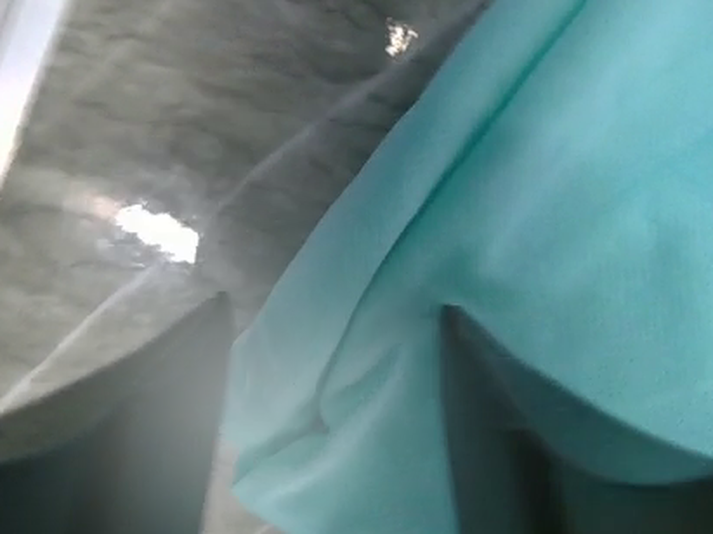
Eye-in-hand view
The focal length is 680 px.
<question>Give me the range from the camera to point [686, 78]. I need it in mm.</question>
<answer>146</answer>
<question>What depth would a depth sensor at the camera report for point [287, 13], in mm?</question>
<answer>146</answer>
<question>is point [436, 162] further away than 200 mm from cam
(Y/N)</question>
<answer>N</answer>
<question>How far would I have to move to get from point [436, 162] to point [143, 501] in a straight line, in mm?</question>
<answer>88</answer>
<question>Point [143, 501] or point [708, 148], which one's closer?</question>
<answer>point [143, 501]</answer>
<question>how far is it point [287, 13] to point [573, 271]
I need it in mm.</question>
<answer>88</answer>
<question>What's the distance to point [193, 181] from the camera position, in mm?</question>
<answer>159</answer>
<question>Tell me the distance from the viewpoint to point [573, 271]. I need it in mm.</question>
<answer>159</answer>
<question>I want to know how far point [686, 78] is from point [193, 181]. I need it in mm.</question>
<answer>114</answer>
